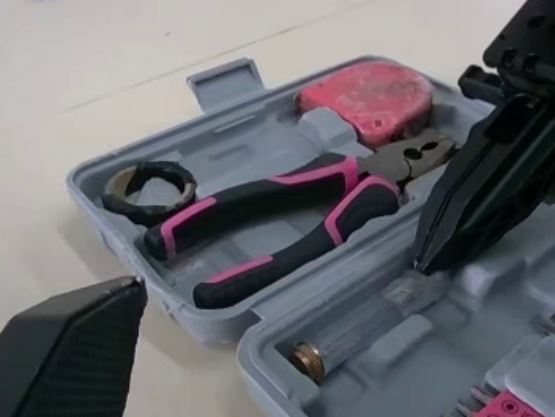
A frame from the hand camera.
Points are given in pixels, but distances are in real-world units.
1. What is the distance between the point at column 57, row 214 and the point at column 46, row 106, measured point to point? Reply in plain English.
About 11.1 centimeters.
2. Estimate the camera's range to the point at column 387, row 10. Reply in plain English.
That's 46.3 centimeters.
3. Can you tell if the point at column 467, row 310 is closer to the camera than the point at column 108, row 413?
No
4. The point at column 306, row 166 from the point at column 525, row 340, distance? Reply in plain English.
It comes to 11.7 centimeters.
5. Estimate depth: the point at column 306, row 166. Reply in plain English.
I'd say 27.0 centimeters.
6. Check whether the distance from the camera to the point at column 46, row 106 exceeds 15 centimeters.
Yes
